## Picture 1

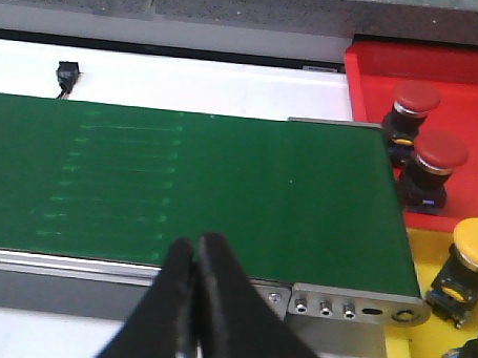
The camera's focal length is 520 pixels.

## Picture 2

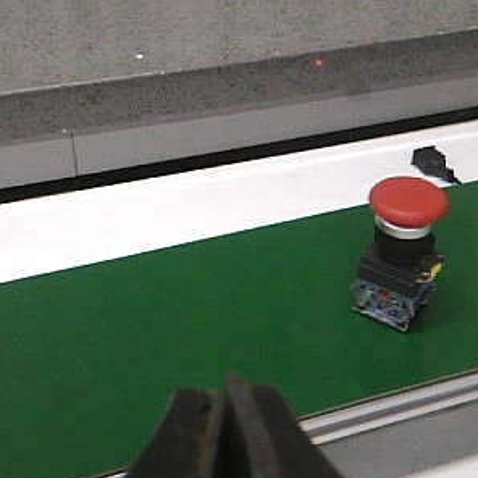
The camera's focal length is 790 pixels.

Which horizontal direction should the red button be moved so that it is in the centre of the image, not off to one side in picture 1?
left

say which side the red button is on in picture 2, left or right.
right

